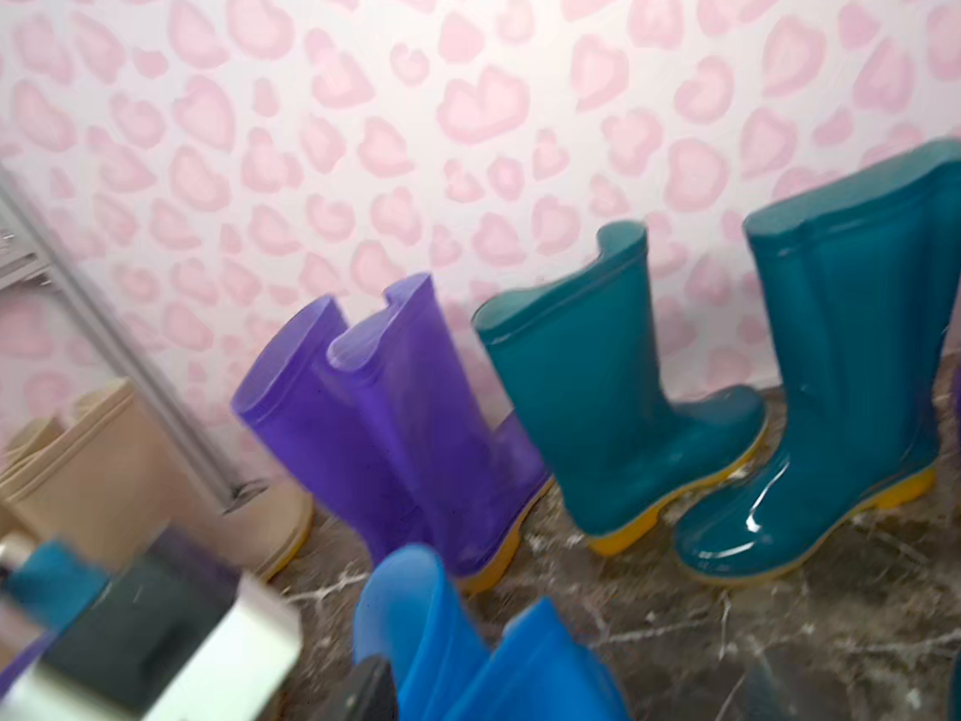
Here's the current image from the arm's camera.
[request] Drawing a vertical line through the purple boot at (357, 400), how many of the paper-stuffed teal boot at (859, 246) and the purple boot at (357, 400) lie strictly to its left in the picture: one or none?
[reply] none
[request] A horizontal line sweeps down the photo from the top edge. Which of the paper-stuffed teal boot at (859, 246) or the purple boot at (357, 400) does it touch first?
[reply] the paper-stuffed teal boot
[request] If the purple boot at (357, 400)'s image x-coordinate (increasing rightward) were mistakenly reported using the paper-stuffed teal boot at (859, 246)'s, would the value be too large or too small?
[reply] too large
